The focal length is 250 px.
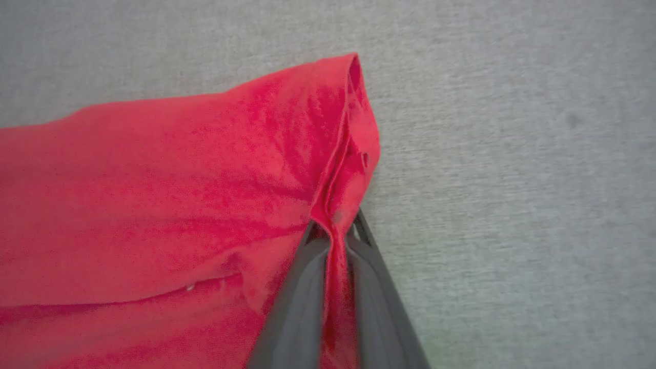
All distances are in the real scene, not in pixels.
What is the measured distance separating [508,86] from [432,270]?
0.087m

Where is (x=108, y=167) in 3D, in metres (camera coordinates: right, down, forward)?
(-0.104, -0.008, 0.117)

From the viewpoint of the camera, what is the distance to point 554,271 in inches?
3.82

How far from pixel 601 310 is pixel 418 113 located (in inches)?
4.14

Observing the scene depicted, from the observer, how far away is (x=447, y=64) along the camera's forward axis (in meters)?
0.115

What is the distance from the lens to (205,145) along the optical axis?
0.113 meters

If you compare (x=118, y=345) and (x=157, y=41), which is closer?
(x=118, y=345)

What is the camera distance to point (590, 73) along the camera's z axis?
10.9 cm

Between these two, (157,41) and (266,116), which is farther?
(157,41)

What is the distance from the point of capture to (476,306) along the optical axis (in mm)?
97

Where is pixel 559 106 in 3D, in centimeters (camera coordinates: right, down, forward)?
(10.0, -3.4, 10.7)

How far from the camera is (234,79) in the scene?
0.124 metres

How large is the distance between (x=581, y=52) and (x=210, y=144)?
17.4 centimetres

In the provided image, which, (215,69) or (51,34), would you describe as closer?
(215,69)

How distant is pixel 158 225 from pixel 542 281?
0.529ft

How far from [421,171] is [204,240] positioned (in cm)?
9.7

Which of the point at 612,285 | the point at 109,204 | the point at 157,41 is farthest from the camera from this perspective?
the point at 157,41

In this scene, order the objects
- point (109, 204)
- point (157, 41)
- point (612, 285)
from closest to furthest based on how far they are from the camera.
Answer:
point (612, 285) → point (109, 204) → point (157, 41)

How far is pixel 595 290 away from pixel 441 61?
0.369 feet

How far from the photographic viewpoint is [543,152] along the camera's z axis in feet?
0.343

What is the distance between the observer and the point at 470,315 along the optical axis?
97mm

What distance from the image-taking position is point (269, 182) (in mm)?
108

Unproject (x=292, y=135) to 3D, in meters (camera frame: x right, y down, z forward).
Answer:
(-0.015, -0.021, 0.107)
